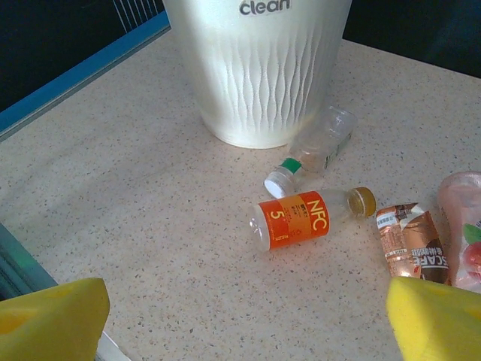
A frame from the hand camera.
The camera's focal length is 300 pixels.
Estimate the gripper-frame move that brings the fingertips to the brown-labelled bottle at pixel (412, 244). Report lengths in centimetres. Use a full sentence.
Move the gripper 18.2 cm right, 12.6 cm down and 18.6 cm forward.

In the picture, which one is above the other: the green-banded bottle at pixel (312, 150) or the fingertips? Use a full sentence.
The green-banded bottle at pixel (312, 150) appears above the fingertips in the picture.

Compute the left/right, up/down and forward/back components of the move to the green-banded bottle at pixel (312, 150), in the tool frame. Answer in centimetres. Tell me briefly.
Shift 9.3 cm right, 6.5 cm down and 31.2 cm forward.

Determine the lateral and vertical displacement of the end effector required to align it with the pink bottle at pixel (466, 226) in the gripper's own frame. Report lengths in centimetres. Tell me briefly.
Go 24.5 cm right and 11.2 cm down.

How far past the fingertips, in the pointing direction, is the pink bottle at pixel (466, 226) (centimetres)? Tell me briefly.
20.0 cm in the pointing direction.

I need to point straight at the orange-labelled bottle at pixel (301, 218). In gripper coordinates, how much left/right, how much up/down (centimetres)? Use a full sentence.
It's 6.6 cm right and 11.4 cm down in the gripper's frame.

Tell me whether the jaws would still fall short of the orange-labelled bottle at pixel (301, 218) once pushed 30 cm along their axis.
No.

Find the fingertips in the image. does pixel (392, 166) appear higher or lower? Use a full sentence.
Pixel (392, 166) is higher in the image.

